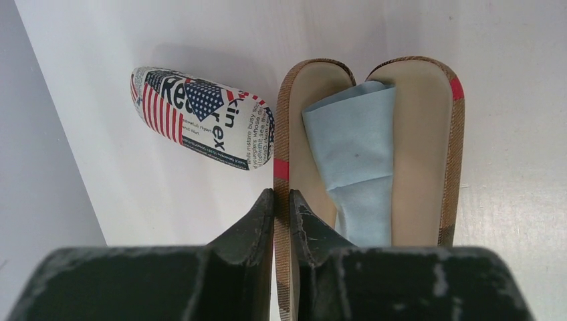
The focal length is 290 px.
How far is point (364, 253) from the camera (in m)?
0.034
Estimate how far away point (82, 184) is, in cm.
47.7
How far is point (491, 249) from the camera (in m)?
0.178
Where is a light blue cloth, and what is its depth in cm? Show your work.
Position in the image: (349, 120)
Endpoints: (316, 162), (392, 164)
Apparent size = sqrt((392 - 316)^2 + (164 - 162)^2) = 76 px
Actual size ≈ 4.3 cm
Distance = focal length * actual size / apparent size = 290 * 4.3 / 76 = 16.4 cm
